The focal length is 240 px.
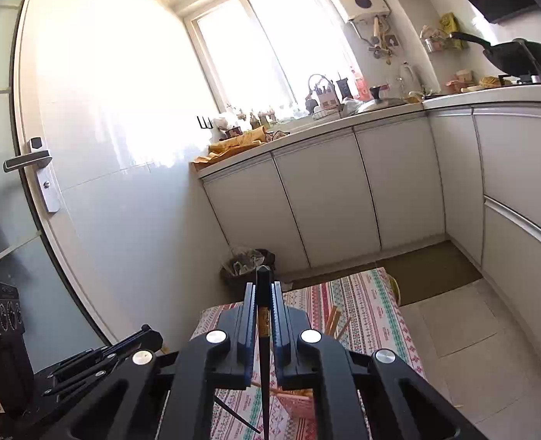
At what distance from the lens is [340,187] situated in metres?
1.099

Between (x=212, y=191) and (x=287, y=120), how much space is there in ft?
2.604

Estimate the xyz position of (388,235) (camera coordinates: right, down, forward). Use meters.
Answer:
(0.618, 0.075, 1.136)

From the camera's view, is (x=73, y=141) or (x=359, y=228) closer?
(x=73, y=141)

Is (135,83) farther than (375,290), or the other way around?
(135,83)

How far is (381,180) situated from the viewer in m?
1.046

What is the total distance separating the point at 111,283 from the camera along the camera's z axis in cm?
55.9

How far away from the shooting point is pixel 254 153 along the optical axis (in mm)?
1104

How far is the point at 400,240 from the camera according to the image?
1.136 metres

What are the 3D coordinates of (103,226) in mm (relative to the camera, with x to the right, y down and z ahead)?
(-499, 15, 589)

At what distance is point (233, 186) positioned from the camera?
1.194 m

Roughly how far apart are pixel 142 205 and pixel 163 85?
2.453 ft

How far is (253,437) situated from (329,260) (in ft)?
3.339

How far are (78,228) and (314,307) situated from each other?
2.291 ft

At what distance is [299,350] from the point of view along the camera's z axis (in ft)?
0.225

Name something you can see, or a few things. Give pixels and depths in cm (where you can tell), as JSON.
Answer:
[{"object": "striped cloth", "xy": [377, 324], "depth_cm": 48.6}, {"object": "door handle", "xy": [28, 163]}, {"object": "pink basket", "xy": [299, 404], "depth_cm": 30.0}]

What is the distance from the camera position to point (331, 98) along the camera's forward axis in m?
1.394

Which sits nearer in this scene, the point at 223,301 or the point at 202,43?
the point at 223,301
